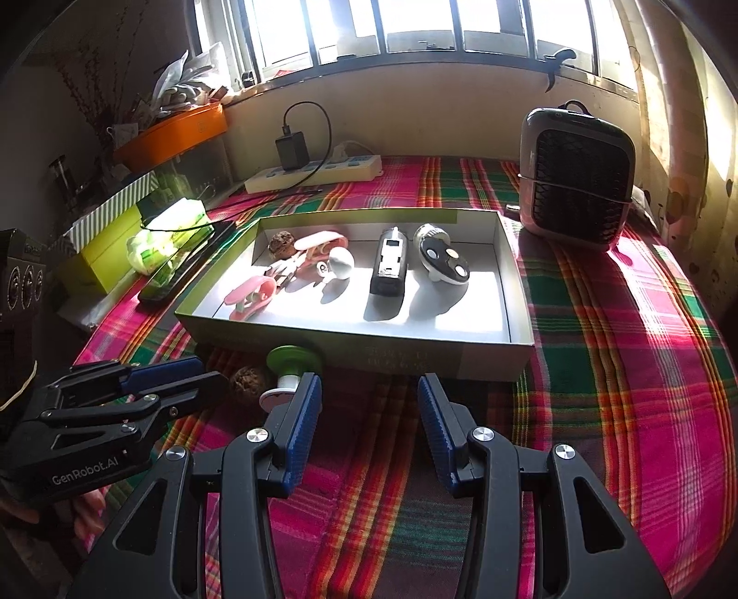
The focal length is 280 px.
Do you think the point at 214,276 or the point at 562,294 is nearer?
the point at 562,294

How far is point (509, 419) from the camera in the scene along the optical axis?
0.13 m

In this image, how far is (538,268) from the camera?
8.45 inches

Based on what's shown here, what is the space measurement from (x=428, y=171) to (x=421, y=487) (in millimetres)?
443

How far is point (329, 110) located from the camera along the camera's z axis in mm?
462

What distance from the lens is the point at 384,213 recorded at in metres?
0.25

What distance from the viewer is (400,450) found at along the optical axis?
5.22 inches

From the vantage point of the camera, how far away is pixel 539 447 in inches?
4.58

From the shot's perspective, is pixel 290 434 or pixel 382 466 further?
pixel 382 466

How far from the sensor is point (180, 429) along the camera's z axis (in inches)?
6.03

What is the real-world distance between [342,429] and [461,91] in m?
0.54

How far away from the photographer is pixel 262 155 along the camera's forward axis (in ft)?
1.82

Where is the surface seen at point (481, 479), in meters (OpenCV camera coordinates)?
(0.031, 0.047, 0.063)

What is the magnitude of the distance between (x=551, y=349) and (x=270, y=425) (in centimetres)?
16.9

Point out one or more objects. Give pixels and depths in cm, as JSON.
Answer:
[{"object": "brown walnut", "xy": [246, 379], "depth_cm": 15.0}]

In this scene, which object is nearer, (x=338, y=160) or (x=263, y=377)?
(x=263, y=377)

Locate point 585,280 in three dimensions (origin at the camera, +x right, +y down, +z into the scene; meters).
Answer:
(0.192, -0.025, 0.195)

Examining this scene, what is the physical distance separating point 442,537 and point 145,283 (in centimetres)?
43.4
